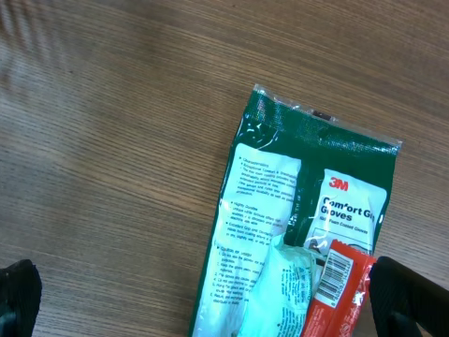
* **jaw alignment to the red tube-like pack:** right by 8.0 cm, down by 7.9 cm
* **left or right from the fingertips to the green packet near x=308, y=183:** right
* **remaining gripper advance to the green packet:** 13.1 cm
